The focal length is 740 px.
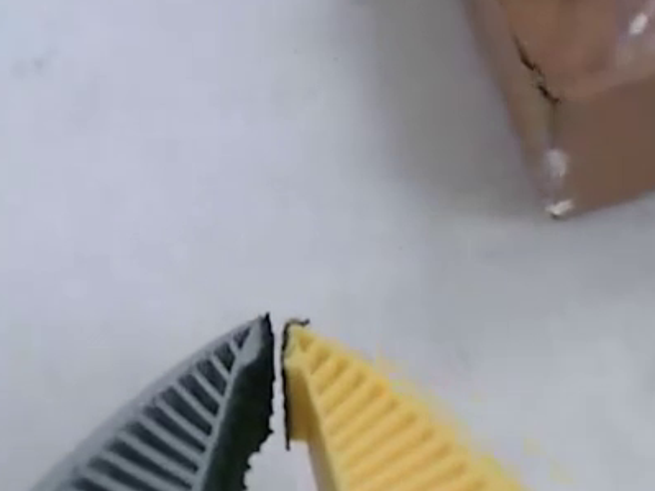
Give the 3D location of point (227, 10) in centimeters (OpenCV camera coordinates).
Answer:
(-3.7, -8.6, 26.8)

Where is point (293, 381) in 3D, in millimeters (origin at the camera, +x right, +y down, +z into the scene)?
(-6, 22, 122)

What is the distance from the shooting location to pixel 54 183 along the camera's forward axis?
0.25 meters

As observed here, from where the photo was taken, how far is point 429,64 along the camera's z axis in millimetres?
230

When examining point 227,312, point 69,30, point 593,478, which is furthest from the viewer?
point 69,30

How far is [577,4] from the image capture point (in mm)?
220

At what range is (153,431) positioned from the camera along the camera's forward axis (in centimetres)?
9.9

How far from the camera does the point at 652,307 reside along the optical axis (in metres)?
0.18

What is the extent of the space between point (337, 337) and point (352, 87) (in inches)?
3.30

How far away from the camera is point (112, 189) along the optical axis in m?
0.24

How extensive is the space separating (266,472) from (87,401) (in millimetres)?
59

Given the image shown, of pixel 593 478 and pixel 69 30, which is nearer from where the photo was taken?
pixel 593 478

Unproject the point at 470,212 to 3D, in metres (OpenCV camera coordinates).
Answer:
(0.039, -0.009, 0.202)

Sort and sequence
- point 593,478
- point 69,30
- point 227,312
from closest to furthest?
point 593,478 → point 227,312 → point 69,30

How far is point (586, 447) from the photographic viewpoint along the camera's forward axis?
16.6 centimetres

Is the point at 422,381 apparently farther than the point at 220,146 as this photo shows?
No

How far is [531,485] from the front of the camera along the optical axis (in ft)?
0.55

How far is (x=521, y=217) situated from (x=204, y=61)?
0.418 ft

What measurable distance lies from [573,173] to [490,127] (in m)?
0.05

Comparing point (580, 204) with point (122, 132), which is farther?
point (122, 132)

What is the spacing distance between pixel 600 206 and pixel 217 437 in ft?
0.40

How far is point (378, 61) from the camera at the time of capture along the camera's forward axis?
236mm
